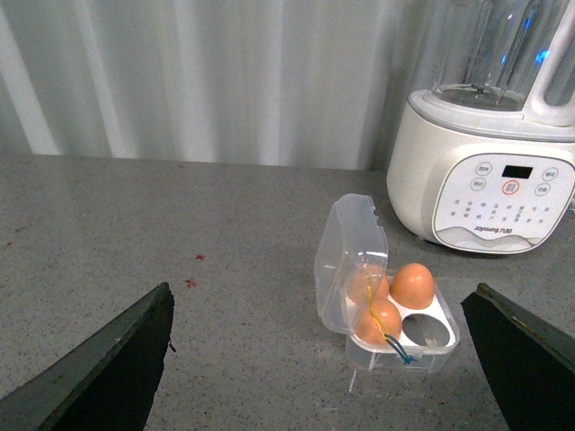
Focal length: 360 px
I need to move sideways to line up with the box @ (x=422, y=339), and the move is 10.5 centimeters right.
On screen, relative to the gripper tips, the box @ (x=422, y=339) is lower.
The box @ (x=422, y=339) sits 30.0 centimeters from the camera.
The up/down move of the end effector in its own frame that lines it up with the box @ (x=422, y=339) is 16.7 centimeters down.
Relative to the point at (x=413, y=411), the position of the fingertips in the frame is higher.
